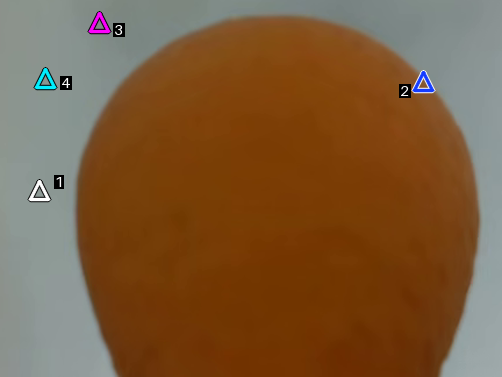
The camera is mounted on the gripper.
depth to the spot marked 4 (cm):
29.4
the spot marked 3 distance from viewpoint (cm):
29.1
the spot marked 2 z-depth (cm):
29.4
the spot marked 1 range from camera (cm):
30.1
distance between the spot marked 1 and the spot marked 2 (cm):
16.7
